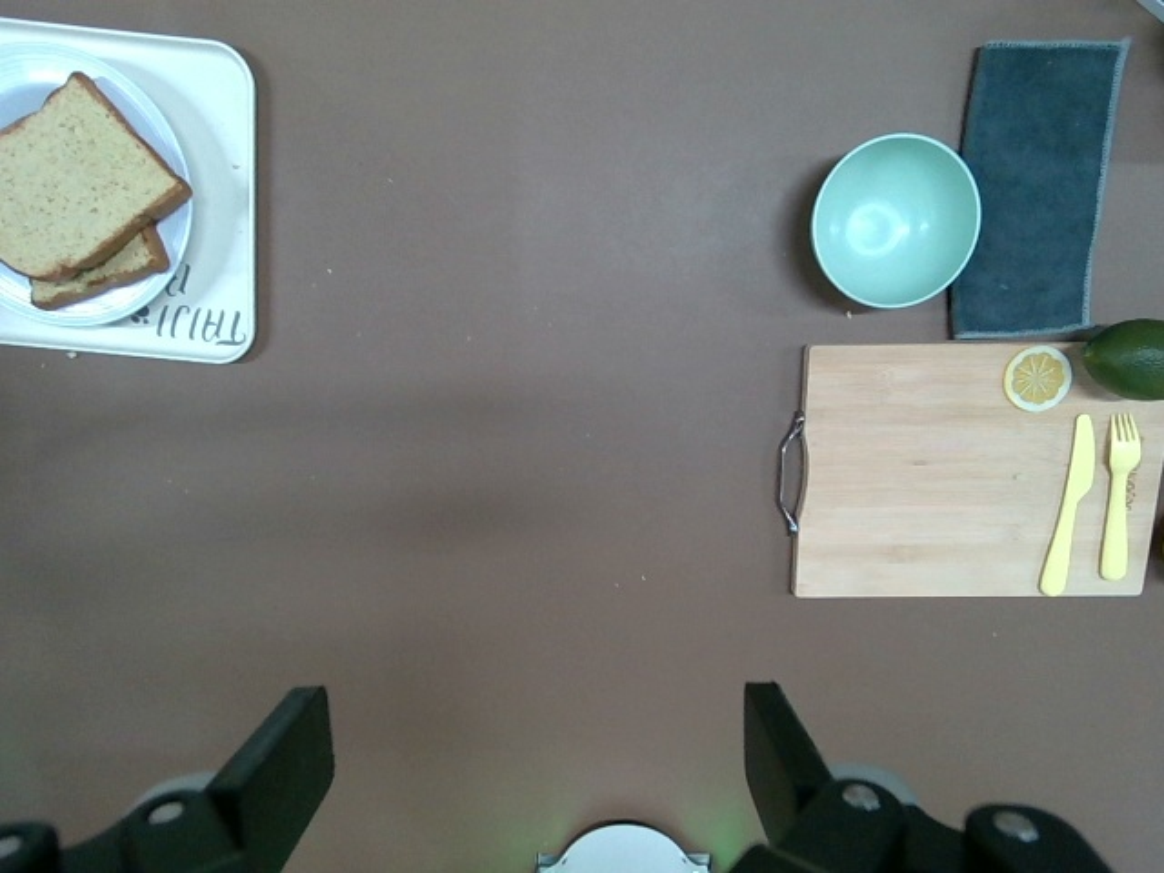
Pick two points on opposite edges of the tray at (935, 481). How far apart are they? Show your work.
Actual size ~ 23.7 cm
Opposite edges: (978, 344), (978, 595)
Apparent size = 595 - 344 = 251 px
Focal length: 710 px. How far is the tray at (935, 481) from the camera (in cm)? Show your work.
Depth = focal length * actual size / apparent size = 710 * 23.7 / 251 = 67.0 cm
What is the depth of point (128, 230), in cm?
56.2
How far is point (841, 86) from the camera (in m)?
0.58
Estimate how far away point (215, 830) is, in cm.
10.0
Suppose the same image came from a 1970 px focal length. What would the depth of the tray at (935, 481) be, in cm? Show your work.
Depth = focal length * actual size / apparent size = 1970 * 23.7 / 251 = 186.0 cm
